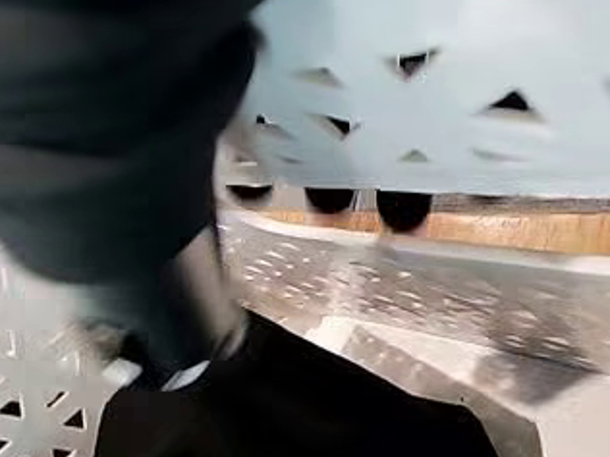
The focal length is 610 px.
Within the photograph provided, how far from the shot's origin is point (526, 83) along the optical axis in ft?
0.191

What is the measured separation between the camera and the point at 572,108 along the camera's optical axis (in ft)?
0.197

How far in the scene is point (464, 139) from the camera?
7.2cm

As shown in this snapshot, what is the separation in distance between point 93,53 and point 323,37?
24 mm

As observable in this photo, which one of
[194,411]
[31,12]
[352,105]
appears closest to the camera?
[31,12]

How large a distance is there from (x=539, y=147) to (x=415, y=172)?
2.0 cm

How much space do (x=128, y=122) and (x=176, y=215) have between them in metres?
0.016

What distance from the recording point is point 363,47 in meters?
0.065

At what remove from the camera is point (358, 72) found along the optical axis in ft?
0.224

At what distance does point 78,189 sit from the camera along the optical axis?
63 mm

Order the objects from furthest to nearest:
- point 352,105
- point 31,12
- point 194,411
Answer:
point 194,411, point 352,105, point 31,12

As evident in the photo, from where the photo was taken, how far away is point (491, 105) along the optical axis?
62mm

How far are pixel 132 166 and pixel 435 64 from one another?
0.032 metres

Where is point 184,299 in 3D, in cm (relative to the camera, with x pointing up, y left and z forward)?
(-1.1, 1.8, 9.2)

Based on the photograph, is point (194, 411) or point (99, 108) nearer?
point (99, 108)

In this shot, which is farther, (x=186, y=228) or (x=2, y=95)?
(x=186, y=228)

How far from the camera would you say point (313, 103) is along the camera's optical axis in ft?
0.250

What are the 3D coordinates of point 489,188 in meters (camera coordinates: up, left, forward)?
(0.006, -0.025, 0.080)

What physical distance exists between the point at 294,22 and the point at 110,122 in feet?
0.071

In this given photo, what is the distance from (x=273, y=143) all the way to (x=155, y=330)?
35 millimetres

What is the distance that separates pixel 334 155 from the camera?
87 mm

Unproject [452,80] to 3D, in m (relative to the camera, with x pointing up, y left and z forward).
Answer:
(0.016, -0.016, 0.063)
